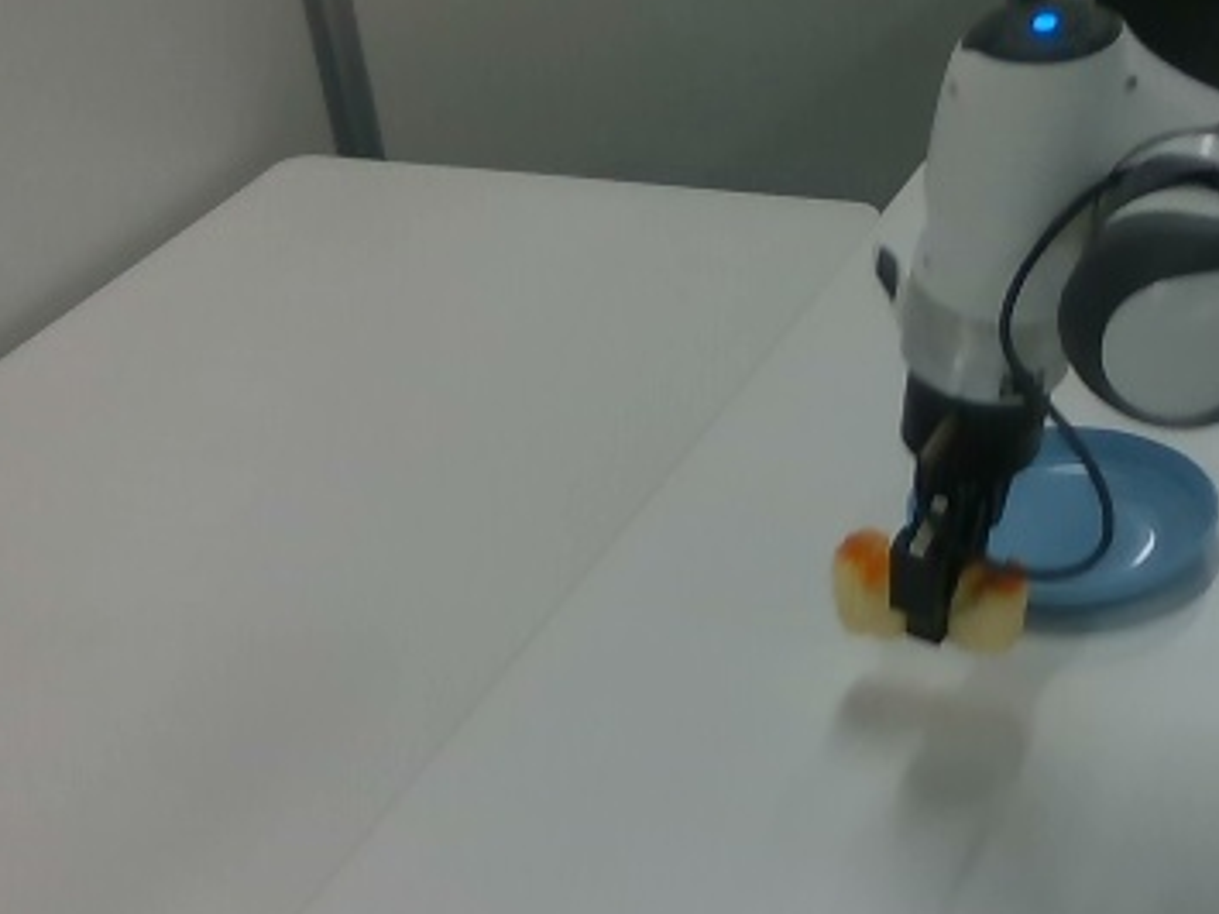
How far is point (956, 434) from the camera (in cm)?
105.6
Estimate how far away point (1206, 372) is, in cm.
89.2
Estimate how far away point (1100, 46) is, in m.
0.924
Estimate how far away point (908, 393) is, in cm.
107.1
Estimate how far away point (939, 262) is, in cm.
99.8
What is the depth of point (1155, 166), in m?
0.930
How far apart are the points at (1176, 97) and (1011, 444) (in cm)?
19.8
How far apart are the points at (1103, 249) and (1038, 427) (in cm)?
18.3
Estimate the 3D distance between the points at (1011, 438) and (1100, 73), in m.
0.200
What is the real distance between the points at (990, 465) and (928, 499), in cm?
4.0
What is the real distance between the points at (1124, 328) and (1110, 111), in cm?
11.6
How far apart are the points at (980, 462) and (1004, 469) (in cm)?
1.5
